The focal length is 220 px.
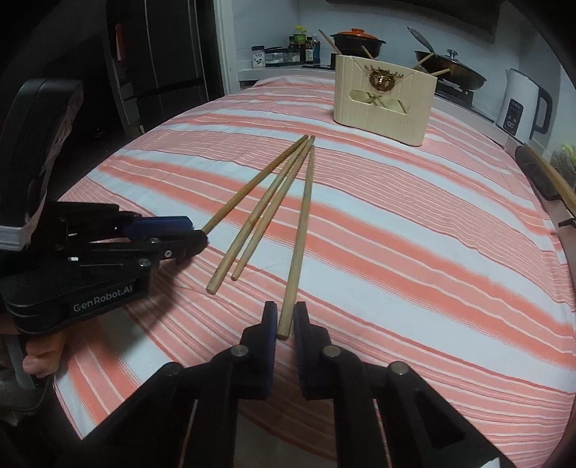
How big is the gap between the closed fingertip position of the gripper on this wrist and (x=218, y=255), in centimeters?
6.5

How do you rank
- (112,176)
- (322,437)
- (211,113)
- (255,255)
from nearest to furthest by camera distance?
(322,437) → (255,255) → (112,176) → (211,113)

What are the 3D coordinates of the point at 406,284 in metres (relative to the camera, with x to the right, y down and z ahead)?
(0.084, 0.025, 0.135)

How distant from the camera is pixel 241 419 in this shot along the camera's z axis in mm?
87

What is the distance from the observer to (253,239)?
16.4cm

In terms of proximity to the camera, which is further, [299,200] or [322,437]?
[299,200]

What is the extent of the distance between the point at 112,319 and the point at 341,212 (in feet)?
0.664

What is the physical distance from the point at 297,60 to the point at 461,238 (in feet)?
3.780

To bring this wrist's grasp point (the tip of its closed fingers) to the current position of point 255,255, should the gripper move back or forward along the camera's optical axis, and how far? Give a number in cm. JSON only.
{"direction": "forward", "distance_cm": 2.6}

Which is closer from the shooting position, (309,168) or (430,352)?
(430,352)

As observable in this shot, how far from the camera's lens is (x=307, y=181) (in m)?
0.209

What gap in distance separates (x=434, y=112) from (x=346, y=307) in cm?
66.3

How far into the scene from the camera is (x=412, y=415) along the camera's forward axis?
4.0cm

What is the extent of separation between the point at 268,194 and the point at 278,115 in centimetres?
25.2

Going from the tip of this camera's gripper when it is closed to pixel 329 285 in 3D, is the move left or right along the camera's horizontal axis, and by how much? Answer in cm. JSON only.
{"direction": "right", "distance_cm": 2.8}

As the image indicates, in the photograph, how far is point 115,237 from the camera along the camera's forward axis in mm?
133

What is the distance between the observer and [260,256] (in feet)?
0.507

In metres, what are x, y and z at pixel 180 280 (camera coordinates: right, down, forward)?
(-0.073, 0.022, 0.143)

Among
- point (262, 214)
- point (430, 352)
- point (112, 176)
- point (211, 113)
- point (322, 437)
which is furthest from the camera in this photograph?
point (211, 113)

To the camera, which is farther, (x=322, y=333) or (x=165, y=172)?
(x=165, y=172)

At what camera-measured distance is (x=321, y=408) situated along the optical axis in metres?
0.091

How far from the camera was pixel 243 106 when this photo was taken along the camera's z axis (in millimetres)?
419

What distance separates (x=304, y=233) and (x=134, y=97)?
1795 millimetres

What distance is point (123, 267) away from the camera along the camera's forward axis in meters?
0.087

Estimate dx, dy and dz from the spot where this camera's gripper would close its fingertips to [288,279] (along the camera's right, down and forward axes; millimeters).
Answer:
(2, -17, 12)

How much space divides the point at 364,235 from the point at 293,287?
0.233ft

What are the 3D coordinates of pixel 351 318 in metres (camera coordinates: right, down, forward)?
(0.040, 0.041, 0.123)
